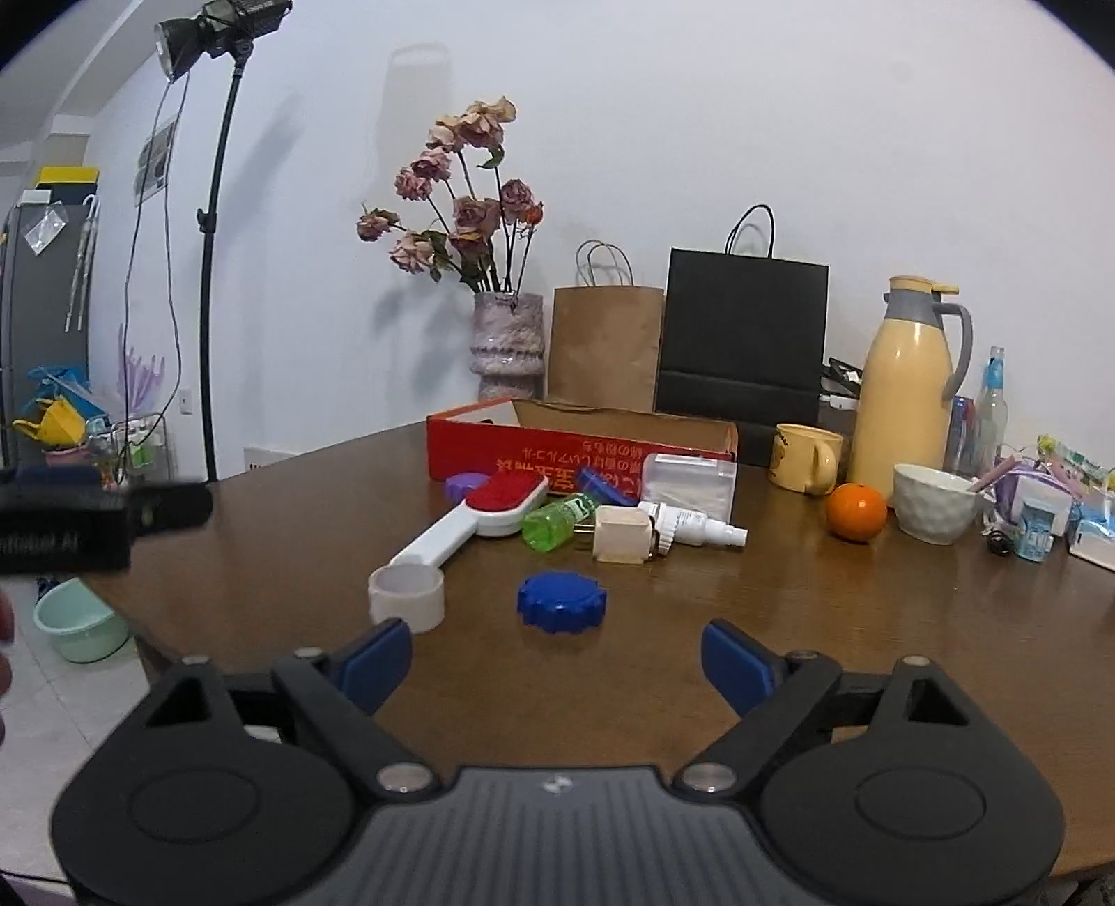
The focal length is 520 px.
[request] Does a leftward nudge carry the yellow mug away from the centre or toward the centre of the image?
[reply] toward the centre
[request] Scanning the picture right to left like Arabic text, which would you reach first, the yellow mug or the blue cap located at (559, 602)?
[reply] the yellow mug
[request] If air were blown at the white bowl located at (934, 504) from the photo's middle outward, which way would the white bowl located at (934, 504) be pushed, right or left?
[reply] right
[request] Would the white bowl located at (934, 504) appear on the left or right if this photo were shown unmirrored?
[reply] right
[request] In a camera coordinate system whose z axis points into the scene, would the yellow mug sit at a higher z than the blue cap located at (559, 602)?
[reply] yes
